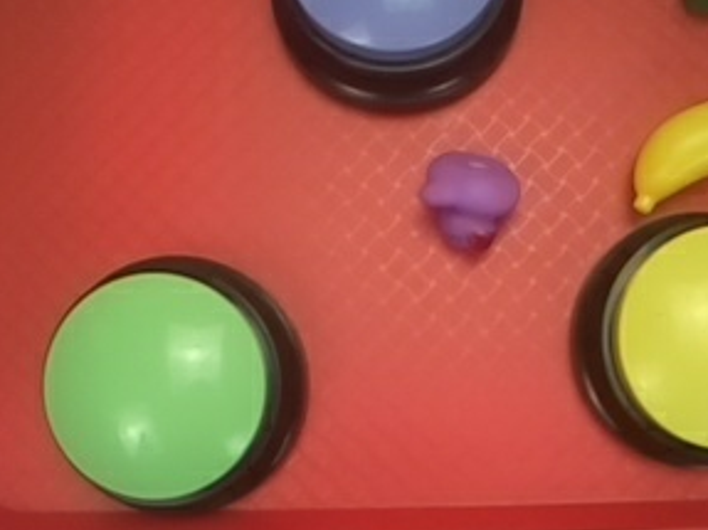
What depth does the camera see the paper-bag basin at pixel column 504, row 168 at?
This photo doesn't show any paper-bag basin.
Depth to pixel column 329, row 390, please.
The depth is 11.1 inches.
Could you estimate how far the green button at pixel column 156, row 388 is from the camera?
9.8 inches, roughly.
